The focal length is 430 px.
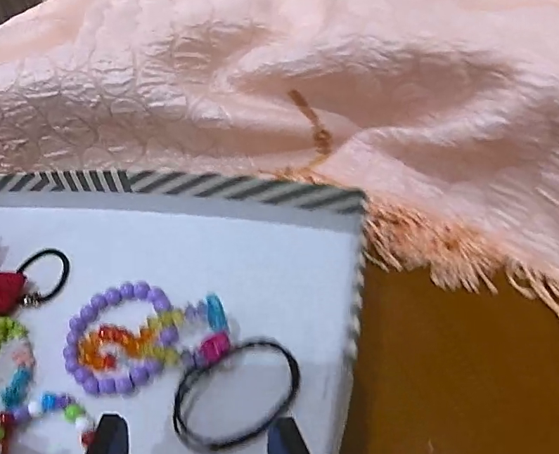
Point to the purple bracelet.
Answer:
[117,339]

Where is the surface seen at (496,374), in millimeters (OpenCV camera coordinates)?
(119, 70, 200)

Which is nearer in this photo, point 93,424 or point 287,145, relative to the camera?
point 93,424

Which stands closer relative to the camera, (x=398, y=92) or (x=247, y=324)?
(x=247, y=324)

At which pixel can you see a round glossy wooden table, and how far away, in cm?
(529, 433), 17.6 cm

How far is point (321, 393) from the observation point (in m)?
0.19

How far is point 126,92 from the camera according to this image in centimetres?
25.6

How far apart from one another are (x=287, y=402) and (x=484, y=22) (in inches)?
9.56

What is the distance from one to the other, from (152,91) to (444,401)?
245 millimetres

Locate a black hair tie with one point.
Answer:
[238,394]

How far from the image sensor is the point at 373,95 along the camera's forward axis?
0.26m

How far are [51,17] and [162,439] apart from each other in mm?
325

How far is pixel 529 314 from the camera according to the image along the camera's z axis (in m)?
0.22

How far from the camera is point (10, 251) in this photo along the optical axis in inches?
10.61

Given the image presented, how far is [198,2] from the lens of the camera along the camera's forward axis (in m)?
0.30

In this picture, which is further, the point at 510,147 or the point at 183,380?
the point at 510,147

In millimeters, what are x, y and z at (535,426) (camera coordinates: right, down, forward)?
(139, 91, 177)

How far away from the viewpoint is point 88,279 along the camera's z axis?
0.25 meters

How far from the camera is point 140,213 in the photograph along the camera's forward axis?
0.919ft

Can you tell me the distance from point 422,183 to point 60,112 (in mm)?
248
